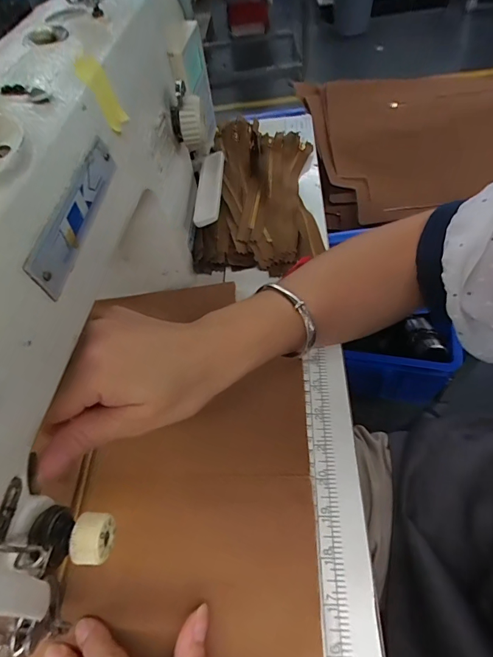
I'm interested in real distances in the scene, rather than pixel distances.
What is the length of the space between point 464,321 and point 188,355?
0.20m

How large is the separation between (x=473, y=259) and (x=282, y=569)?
9.40 inches

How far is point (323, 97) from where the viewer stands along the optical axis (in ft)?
1.99

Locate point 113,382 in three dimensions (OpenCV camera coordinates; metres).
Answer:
(-0.071, 0.029, 0.218)

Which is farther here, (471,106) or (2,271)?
(471,106)

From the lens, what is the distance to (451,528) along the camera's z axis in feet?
1.32

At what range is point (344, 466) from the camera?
30.0cm

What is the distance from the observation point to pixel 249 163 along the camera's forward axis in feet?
1.57

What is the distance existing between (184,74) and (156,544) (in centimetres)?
38.9

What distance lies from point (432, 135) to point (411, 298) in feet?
1.60

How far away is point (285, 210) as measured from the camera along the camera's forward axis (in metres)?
0.45

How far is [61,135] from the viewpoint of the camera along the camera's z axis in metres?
0.20

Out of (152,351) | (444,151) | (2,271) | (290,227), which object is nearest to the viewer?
(2,271)

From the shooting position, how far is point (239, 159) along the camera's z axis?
47.5cm

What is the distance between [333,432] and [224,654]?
158 mm

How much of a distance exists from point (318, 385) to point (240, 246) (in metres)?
0.17

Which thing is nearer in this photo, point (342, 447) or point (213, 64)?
point (342, 447)

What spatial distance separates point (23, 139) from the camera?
0.18 m

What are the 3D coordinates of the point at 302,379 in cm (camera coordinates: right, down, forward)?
(4.7, 4.4, 34.6)

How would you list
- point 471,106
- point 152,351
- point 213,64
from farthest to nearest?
1. point 213,64
2. point 471,106
3. point 152,351

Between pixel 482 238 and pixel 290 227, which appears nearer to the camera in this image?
pixel 482 238

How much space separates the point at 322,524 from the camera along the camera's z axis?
0.28 meters

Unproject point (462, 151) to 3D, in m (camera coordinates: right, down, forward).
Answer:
(0.393, -0.323, 0.739)
